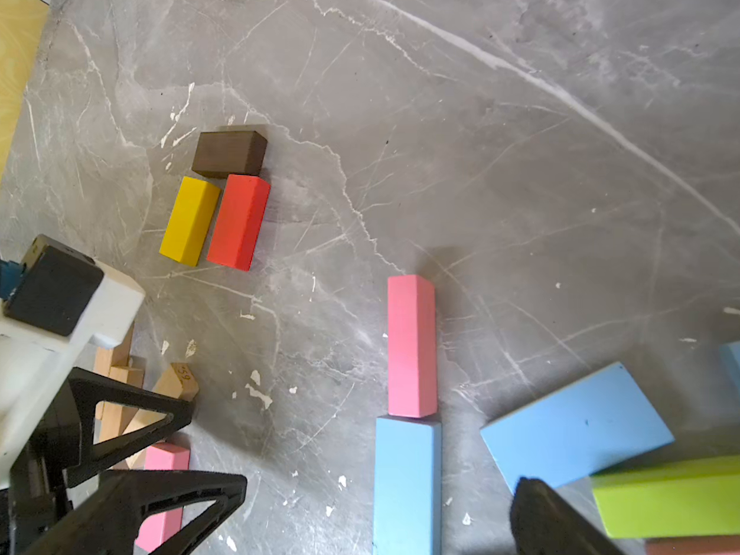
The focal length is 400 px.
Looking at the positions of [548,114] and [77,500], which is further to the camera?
[77,500]

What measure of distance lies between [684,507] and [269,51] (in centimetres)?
33.2

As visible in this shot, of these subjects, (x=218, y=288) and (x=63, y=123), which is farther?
(x=63, y=123)

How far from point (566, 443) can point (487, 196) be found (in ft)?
0.36

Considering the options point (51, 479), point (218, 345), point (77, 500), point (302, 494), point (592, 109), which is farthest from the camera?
point (77, 500)

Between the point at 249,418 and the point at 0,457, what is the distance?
129mm

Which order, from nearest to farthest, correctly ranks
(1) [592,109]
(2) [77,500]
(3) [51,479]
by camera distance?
(3) [51,479] → (1) [592,109] → (2) [77,500]

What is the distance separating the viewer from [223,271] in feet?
0.92

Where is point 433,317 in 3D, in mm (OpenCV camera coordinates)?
(30, 18, 207)

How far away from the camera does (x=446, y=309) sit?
212 millimetres

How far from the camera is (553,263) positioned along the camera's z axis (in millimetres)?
197

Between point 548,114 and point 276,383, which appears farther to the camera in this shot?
point 276,383

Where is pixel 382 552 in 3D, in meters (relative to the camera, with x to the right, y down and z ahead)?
(0.004, 0.119, 0.189)

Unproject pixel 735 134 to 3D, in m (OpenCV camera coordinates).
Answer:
(0.143, -0.054, 0.180)

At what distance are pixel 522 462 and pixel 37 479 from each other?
0.20 meters

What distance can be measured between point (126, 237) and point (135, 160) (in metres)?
0.07

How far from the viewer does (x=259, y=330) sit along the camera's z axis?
25.8 centimetres

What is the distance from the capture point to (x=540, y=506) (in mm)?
91

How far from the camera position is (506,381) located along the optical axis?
196mm

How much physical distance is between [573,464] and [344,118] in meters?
0.21

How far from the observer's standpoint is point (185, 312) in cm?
29.0

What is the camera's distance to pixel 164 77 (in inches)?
13.95

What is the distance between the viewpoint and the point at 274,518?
23.0 cm
